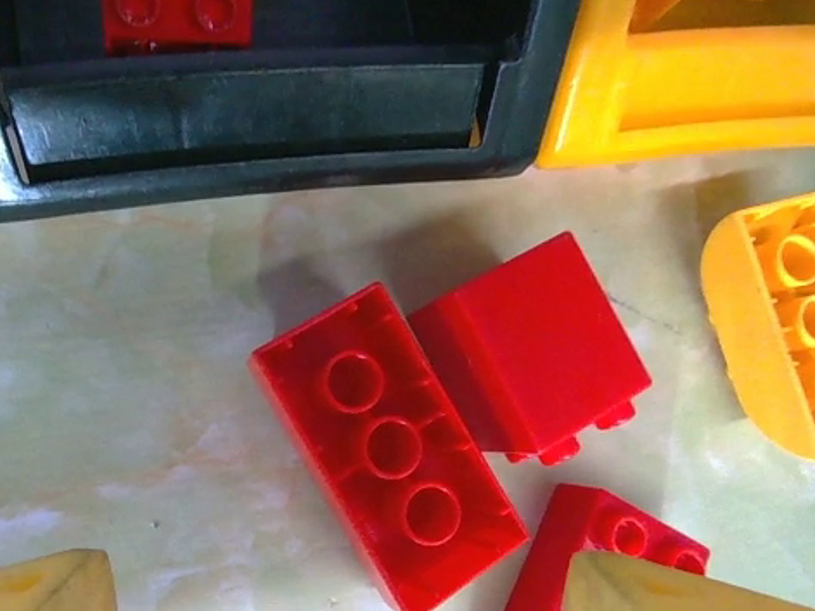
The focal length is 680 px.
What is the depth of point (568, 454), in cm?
14.3
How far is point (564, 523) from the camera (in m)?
0.160
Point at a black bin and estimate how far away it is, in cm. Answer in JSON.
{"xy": [244, 115], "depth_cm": 12.9}
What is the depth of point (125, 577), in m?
0.148
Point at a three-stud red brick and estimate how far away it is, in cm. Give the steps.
Location: (388, 449)
Edges: (313, 319), (472, 581)
Span in pixels = sqrt((472 - 313)^2 + (581 - 319)^2) = 306 px
Actual span ≈ 6.3 cm
Distance from the camera = focal length * actual span / span in pixels = 680 * 6.3 / 306 = 14.0 cm
